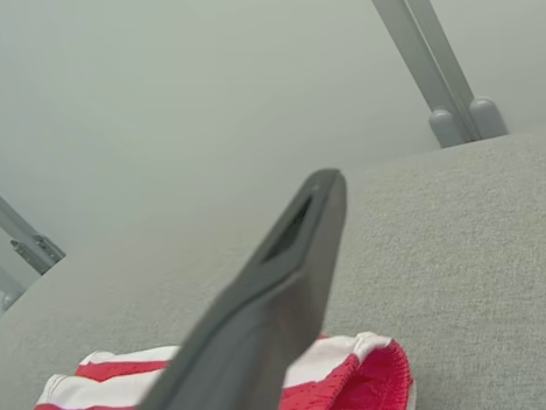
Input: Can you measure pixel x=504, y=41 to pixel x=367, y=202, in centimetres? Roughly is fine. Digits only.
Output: 37
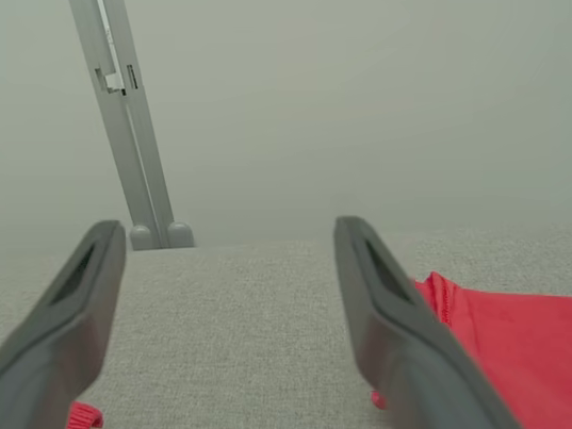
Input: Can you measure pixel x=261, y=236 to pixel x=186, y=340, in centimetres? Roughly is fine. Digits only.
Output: 49
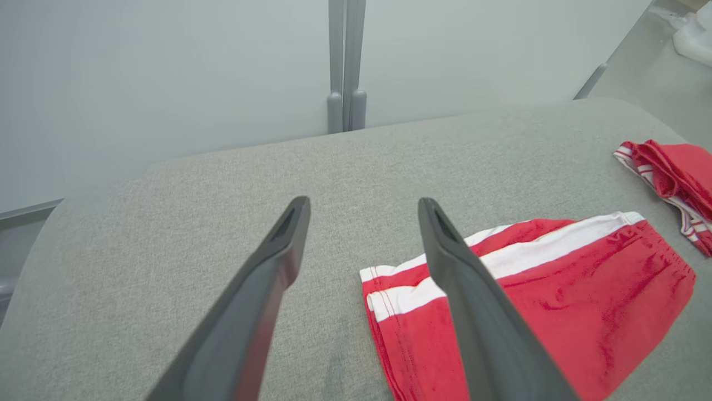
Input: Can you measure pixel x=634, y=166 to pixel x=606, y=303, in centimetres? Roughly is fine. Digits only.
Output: 29
